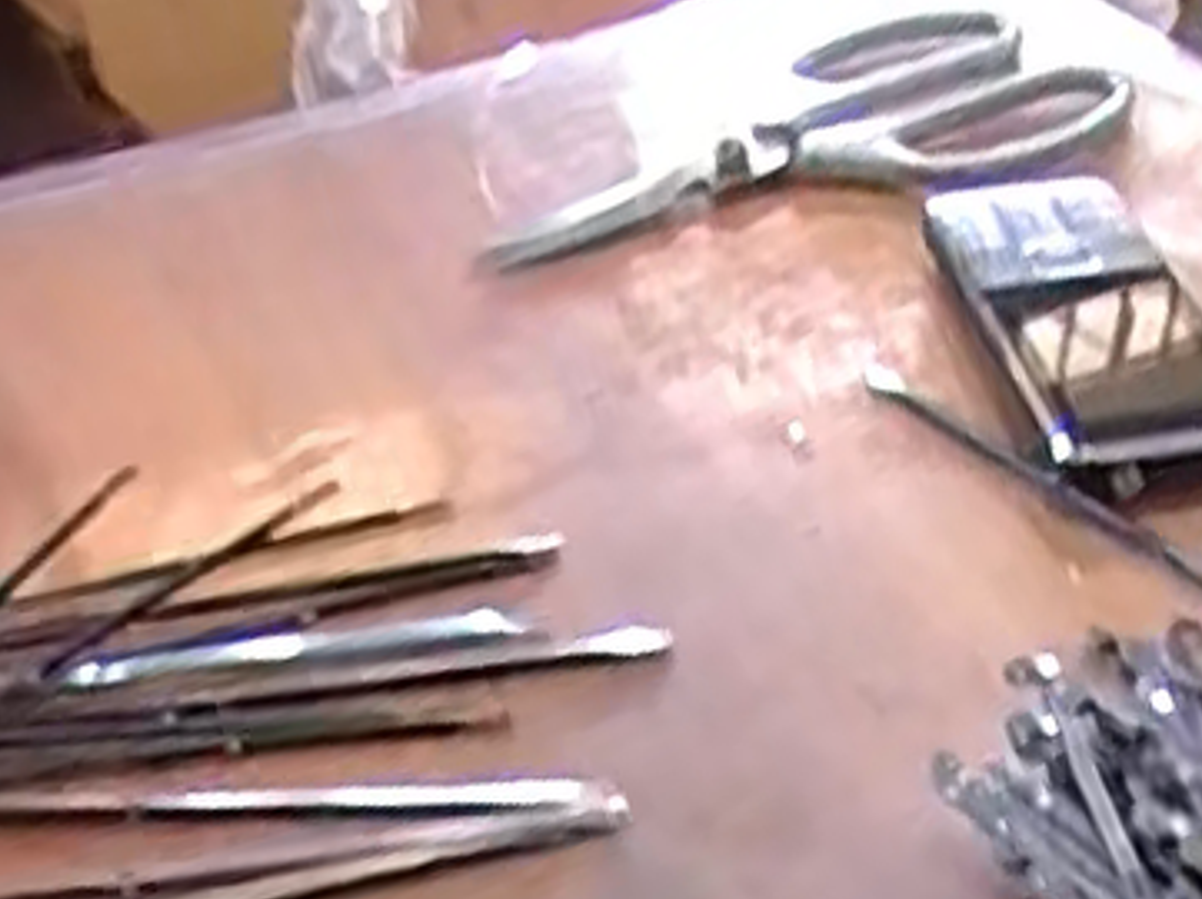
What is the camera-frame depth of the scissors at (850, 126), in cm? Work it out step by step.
Opposite edges: (491, 241), (1124, 121)
Physical size across the line of sight ≈ 18.2 cm
Size in pixels = sqrt((1124 - 491)^2 + (241 - 121)^2) = 644 px
Focal length ≈ 2010 px
Distance from the camera = focal length * physical size / size in pixels = 2010 * 18.2 / 644 = 56.8 cm
